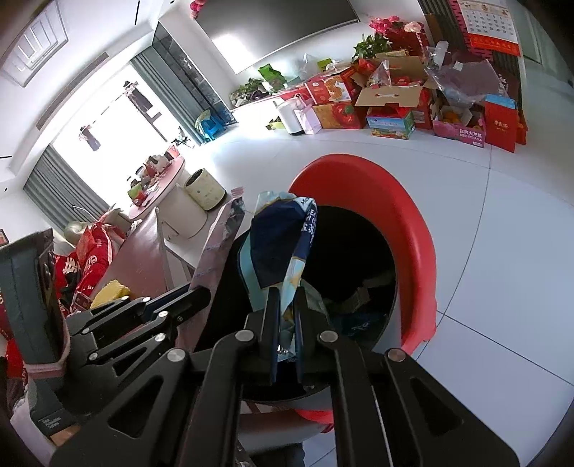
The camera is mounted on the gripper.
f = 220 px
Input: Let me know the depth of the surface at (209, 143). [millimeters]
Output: Approximately 3224 mm.
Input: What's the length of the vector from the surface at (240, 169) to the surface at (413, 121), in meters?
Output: approx 1.397 m
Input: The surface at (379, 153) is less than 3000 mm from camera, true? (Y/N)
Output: Y
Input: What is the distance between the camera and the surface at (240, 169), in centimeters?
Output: 182.1 cm from the camera.
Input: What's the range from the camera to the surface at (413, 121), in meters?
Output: Looks like 0.989 m.
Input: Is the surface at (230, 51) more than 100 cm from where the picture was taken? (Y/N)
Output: Y
